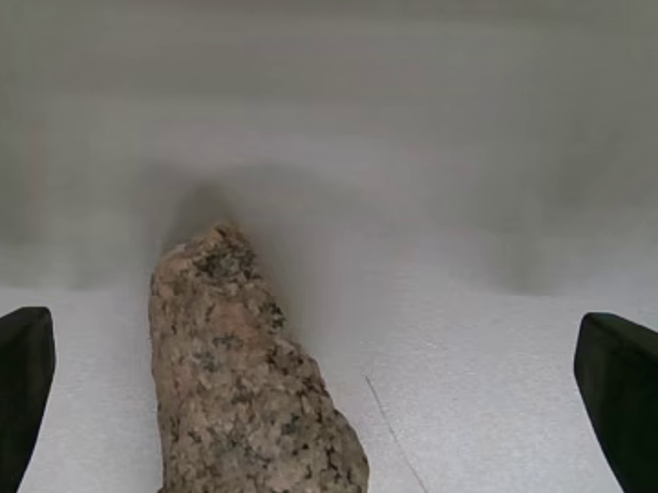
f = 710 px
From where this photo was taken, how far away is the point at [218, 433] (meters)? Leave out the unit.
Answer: 0.098
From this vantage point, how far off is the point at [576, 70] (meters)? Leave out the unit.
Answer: 0.116
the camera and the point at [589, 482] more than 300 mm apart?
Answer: no
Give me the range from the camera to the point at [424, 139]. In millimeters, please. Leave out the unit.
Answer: 117
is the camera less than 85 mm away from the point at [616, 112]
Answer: no
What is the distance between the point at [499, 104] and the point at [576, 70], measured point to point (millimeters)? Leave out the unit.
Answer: 13
